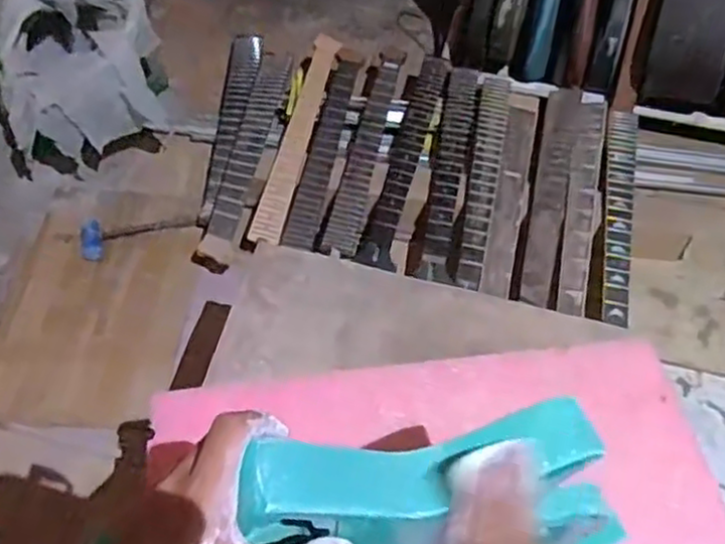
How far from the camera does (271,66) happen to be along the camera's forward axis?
4.782 feet

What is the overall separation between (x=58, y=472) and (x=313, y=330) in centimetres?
57.7

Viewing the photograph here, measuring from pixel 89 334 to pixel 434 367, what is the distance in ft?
2.356

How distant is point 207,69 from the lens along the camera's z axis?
5.693 feet

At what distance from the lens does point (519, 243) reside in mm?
1243

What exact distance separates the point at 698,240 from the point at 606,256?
0.856 feet

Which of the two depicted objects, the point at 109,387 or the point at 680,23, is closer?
the point at 109,387

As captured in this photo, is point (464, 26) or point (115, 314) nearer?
point (115, 314)

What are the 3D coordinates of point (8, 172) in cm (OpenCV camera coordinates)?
(-70.1, -19.7, 136.7)

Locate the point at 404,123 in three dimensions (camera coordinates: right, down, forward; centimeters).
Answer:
(8.3, -29.7, 139.0)

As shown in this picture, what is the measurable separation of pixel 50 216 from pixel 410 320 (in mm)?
867

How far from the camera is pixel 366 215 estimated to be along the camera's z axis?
1280 millimetres

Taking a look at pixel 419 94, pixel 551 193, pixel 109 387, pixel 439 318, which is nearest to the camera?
pixel 439 318

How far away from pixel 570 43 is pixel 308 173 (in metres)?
0.608

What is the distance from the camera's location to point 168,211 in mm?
1325

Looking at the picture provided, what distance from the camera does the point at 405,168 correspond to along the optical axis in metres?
1.328

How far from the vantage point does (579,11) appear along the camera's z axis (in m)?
1.391

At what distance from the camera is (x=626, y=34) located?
1353 millimetres

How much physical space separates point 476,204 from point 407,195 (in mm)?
128

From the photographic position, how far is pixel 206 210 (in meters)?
1.299

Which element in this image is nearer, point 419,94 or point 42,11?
point 42,11

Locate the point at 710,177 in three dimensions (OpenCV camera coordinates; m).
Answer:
(0.759, -0.207, 1.540)

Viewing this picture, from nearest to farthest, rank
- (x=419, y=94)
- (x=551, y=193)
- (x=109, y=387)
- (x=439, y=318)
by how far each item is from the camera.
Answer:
(x=439, y=318), (x=109, y=387), (x=551, y=193), (x=419, y=94)
